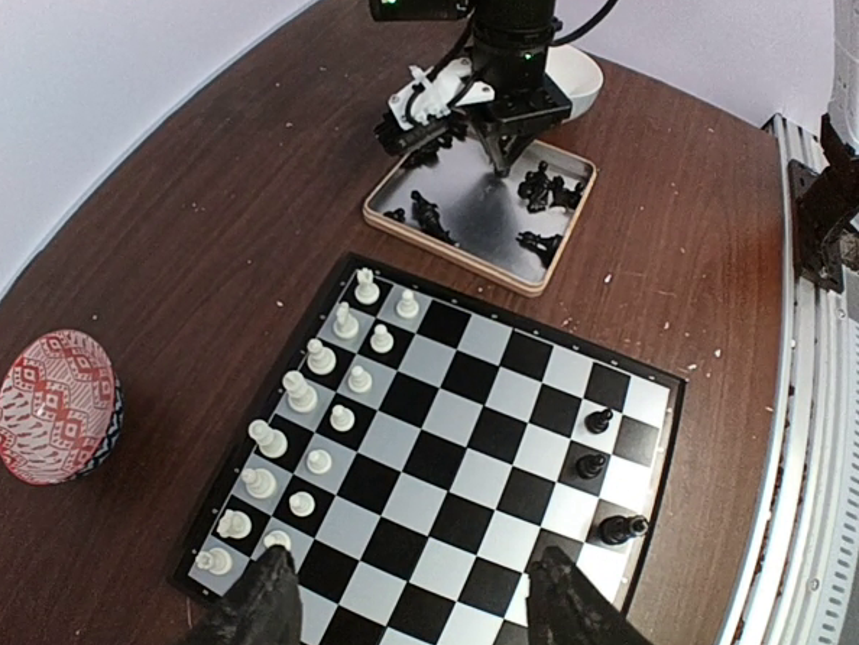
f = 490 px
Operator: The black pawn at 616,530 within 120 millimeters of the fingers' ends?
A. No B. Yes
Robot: A.
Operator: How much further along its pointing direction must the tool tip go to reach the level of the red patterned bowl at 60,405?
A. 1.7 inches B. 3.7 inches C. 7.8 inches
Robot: C.
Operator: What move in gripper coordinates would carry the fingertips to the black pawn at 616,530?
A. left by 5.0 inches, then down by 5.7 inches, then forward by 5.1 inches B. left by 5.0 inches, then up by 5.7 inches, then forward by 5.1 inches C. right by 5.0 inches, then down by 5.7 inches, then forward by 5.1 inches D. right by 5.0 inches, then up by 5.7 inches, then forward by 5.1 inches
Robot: C.
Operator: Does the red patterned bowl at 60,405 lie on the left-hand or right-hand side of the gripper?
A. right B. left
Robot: B.
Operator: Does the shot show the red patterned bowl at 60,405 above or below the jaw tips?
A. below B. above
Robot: B.
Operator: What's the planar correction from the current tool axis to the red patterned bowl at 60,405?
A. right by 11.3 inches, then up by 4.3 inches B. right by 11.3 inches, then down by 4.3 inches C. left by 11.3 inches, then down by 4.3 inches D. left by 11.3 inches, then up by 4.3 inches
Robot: C.
